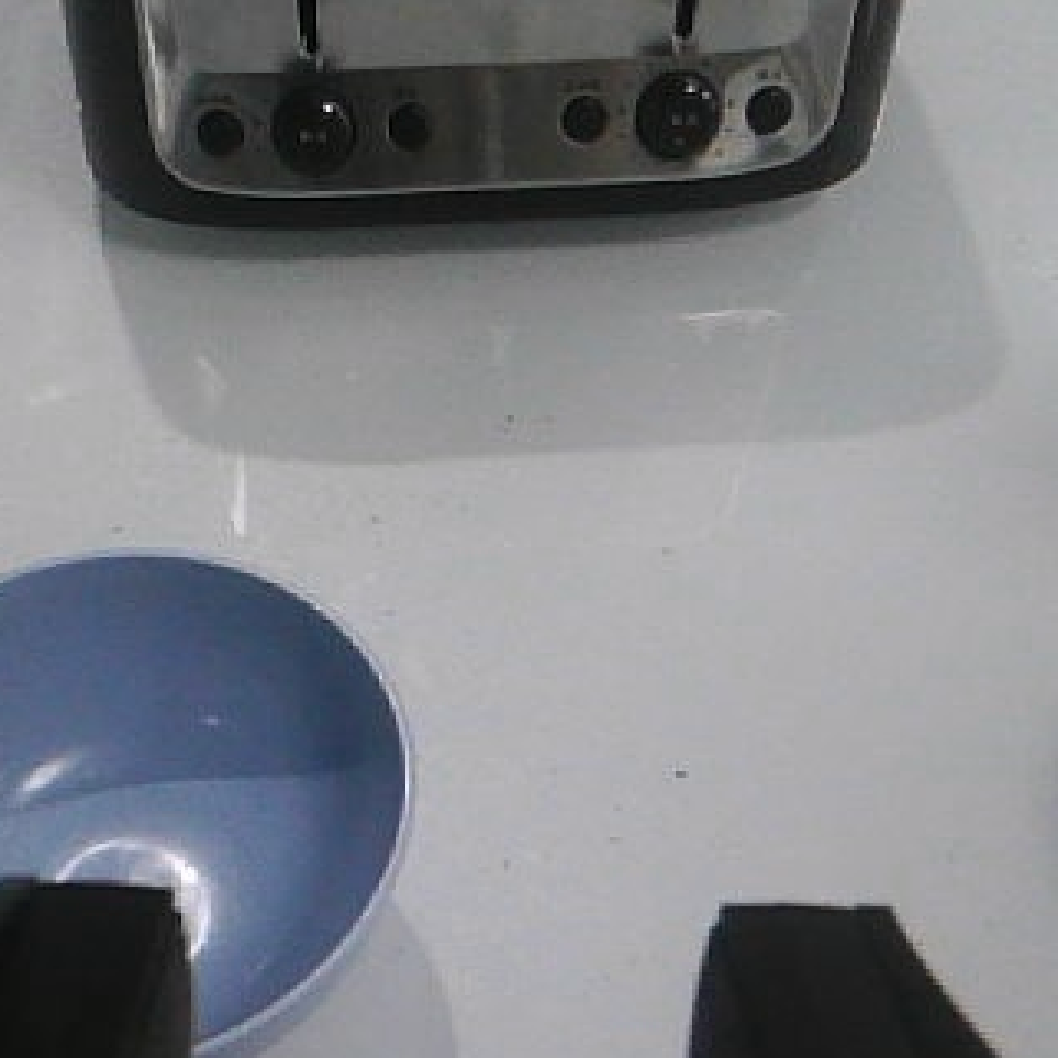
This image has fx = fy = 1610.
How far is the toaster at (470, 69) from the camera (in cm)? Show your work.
Real size ≈ 25.4 cm
Endpoints: (74, 69), (884, 69)
Size in the image = 884 - 74 = 810 px
Depth = focal length · real size / size in the image = 1610 · 25.4 / 810 = 50.5 cm
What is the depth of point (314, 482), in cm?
48.5
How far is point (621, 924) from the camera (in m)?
0.395
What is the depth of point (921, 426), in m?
0.498
